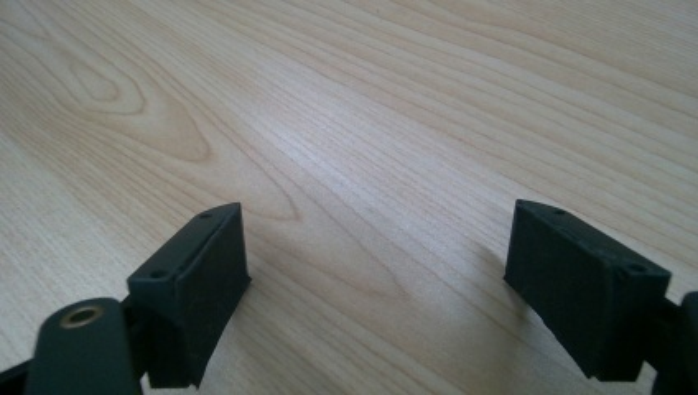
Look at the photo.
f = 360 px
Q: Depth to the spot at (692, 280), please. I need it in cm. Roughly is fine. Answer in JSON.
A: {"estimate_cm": 10}
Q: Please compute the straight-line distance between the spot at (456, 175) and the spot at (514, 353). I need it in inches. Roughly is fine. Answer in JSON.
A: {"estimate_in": 2}
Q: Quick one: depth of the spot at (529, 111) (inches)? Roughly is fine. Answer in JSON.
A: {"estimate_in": 5}
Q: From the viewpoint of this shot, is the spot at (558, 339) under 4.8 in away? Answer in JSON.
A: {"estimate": true}
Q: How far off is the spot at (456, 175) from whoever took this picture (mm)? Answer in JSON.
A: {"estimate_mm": 121}
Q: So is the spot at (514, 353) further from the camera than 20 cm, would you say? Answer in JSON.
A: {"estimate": false}
